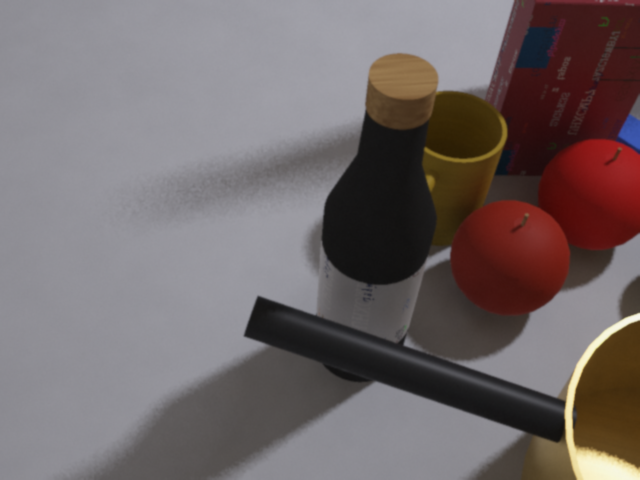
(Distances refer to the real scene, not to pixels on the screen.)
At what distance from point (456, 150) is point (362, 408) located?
21.2cm

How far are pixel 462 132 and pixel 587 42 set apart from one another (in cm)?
10.4

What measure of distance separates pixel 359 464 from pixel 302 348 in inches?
4.74

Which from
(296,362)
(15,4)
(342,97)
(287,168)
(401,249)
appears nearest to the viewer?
(401,249)

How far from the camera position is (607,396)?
0.473 metres

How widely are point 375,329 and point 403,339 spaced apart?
4.4 centimetres

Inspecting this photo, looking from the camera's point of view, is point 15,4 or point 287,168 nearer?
point 287,168

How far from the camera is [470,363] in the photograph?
1.602 ft

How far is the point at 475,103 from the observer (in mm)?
514

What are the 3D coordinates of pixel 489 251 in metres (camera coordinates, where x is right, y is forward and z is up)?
(0.108, 0.465, -0.007)

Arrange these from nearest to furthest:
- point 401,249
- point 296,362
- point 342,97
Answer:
point 401,249 < point 296,362 < point 342,97

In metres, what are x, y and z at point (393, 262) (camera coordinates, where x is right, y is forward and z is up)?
(0.037, 0.369, -0.011)

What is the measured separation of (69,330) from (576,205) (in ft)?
1.170

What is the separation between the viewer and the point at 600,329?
50.8cm

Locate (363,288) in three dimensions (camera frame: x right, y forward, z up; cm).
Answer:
(2.3, 38.9, -2.6)

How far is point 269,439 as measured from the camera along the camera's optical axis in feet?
1.478

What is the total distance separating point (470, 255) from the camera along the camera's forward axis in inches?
18.64

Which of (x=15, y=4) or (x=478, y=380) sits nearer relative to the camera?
(x=478, y=380)

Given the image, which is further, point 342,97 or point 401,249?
point 342,97

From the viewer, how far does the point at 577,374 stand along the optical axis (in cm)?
38.0

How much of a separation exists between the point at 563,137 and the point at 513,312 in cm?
16.0

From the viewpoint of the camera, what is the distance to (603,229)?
1.652 feet

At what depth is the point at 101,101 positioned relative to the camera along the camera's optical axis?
626 mm
